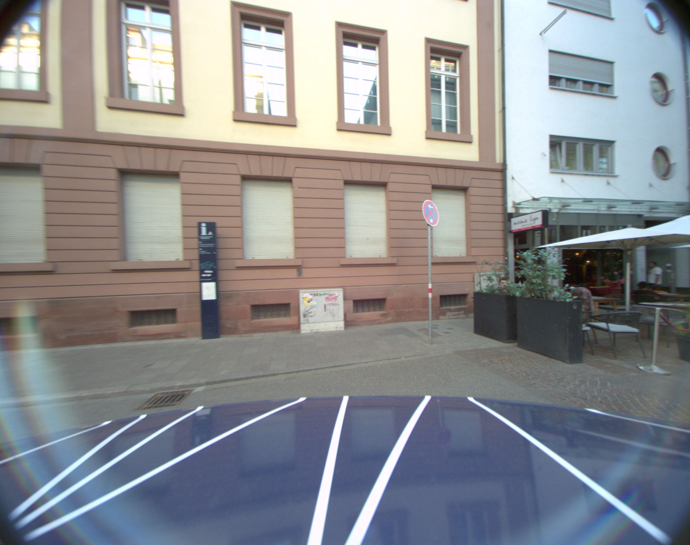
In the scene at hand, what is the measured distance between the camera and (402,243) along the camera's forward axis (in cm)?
698

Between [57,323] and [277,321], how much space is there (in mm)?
4657

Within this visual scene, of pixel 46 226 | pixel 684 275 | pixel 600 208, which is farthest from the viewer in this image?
pixel 684 275

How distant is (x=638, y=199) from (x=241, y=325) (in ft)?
46.9

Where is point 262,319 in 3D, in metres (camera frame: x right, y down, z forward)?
(-2.20, 1.17, 6.40)

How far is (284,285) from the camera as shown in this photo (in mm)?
6373

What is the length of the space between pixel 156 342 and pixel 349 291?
15.8 feet

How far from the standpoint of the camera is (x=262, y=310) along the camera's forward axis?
20.4 feet

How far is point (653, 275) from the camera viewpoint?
962cm

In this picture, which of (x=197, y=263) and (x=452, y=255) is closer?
(x=197, y=263)

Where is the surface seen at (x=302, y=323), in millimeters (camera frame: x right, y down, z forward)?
(-1109, 1219, 6080)

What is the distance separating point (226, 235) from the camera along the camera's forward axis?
19.9 ft

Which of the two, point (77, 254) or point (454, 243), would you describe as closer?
point (77, 254)

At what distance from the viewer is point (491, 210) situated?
7.65 meters

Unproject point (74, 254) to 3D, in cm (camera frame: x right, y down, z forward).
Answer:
(-608, -48, 542)

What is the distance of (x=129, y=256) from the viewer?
5842mm

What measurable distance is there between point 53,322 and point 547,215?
13.8m

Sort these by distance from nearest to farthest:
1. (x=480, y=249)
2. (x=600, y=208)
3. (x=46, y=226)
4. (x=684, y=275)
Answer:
(x=46, y=226) < (x=480, y=249) < (x=600, y=208) < (x=684, y=275)

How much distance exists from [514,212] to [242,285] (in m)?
8.58

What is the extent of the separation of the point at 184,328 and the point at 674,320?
996 centimetres

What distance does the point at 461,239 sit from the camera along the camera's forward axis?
303 inches

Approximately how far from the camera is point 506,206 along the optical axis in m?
7.52

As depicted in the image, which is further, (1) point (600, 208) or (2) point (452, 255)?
(1) point (600, 208)
